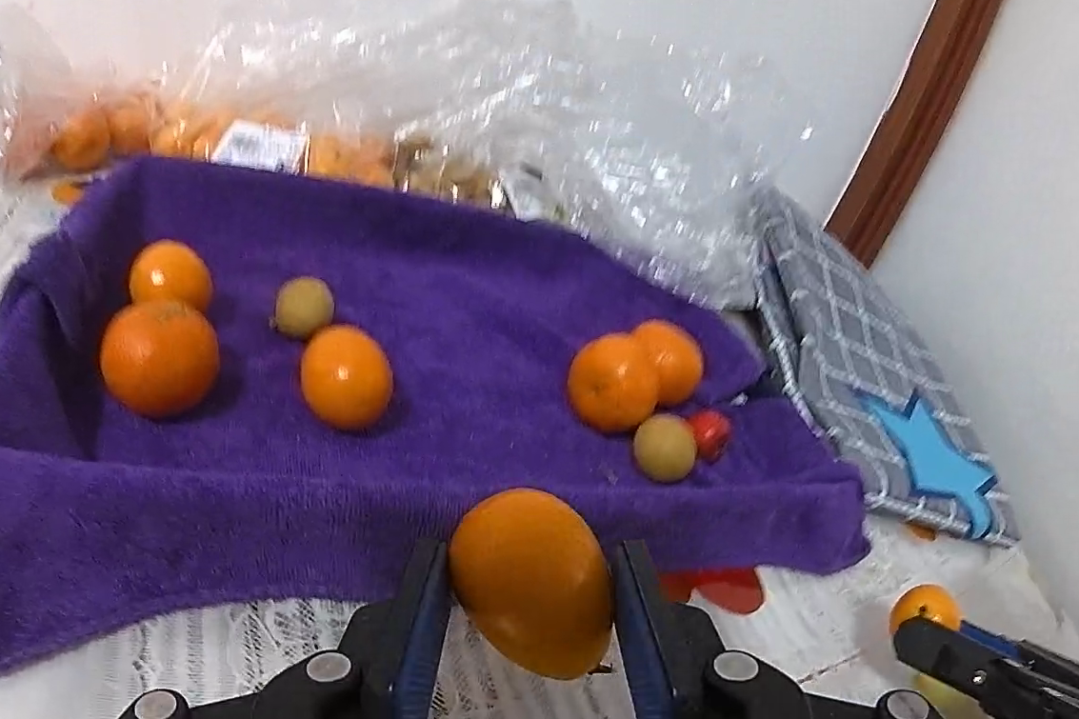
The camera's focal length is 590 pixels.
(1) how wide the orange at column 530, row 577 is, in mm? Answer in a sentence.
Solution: Width-wise, the orange at column 530, row 577 comes in at 29mm.
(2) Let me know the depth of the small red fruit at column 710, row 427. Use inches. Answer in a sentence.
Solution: Seen from the camera, the small red fruit at column 710, row 427 lies at a depth of 10.2in.
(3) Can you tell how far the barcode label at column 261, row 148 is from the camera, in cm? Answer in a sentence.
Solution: The barcode label at column 261, row 148 lies at roughly 30.8cm from the camera.
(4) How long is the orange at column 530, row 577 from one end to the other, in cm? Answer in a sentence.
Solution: In the real world, the longest dimension of the orange at column 530, row 577 is about 4.2cm.
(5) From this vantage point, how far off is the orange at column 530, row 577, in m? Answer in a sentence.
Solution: The distance between the lens and the orange at column 530, row 577 is 0.107m.
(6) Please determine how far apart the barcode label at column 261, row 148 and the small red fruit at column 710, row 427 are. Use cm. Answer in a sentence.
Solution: The real-world distance between the barcode label at column 261, row 148 and the small red fruit at column 710, row 427 is approximately 30.3cm.
